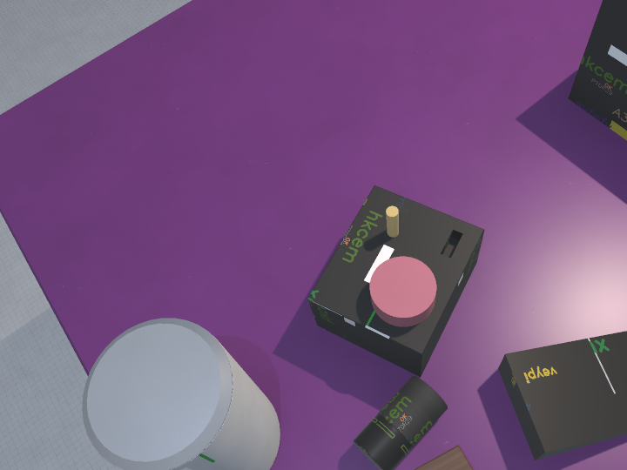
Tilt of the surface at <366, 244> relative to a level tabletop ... 0°
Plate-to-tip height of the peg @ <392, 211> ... 25 mm
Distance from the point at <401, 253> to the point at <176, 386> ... 154 mm
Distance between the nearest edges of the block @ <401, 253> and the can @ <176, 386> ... 54 mm
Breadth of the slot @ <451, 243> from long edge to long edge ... 6 mm
